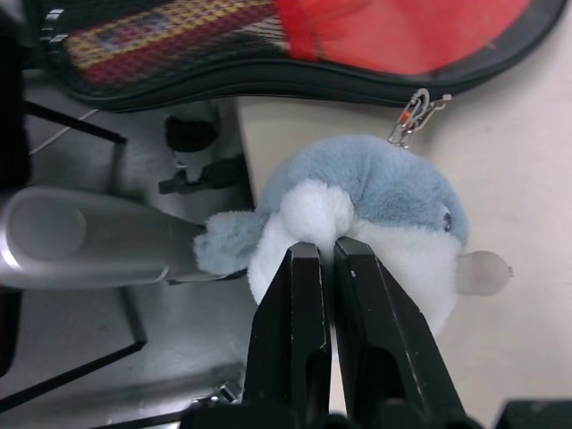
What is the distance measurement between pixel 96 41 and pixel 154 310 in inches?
33.12

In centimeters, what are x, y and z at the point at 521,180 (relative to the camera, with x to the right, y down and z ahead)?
(13.3, -2.0, 19.4)

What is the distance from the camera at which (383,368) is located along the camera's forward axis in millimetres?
61

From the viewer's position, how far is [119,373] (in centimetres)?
88.4

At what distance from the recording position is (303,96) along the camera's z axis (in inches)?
7.11

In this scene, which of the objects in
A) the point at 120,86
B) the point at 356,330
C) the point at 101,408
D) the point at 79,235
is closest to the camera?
the point at 356,330

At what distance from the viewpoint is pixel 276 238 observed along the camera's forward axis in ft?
0.34

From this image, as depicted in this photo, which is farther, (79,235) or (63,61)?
(79,235)

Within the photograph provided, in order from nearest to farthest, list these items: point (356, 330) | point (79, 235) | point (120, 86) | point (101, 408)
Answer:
point (356, 330)
point (120, 86)
point (79, 235)
point (101, 408)

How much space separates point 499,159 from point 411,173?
12.0cm

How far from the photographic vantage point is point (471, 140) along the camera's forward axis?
0.19m

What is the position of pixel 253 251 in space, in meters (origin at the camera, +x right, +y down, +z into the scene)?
(-0.009, 0.012, 0.113)

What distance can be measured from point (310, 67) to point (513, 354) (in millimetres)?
179

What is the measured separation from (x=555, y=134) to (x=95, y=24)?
0.25m

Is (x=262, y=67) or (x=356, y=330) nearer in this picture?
(x=356, y=330)

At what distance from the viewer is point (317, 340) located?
62 millimetres

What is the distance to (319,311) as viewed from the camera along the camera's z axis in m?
0.07

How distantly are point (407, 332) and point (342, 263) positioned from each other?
23 millimetres

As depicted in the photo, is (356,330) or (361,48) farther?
(361,48)

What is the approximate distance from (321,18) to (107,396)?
3.315 ft

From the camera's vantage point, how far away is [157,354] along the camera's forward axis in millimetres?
893

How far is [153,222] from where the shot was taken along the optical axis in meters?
0.41

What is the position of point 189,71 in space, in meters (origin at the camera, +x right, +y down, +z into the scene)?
(-0.044, -0.068, 0.166)
